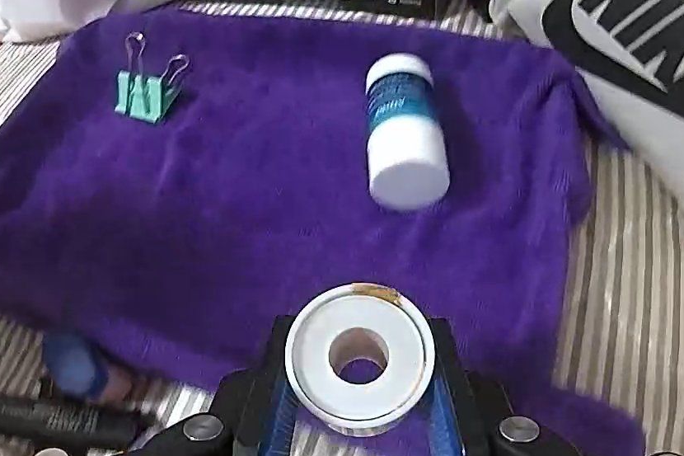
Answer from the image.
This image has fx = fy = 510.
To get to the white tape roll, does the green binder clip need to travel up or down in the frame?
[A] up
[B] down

B

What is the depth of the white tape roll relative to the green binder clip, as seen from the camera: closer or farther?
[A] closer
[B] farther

A

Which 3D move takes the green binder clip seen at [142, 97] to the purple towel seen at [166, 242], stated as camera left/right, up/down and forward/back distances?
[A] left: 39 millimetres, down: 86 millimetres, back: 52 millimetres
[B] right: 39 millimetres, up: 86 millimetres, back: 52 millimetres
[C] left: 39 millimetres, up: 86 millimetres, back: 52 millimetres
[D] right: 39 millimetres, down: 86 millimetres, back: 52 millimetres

D

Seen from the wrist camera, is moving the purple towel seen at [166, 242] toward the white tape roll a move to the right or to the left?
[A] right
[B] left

A

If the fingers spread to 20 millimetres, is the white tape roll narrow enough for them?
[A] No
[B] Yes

A

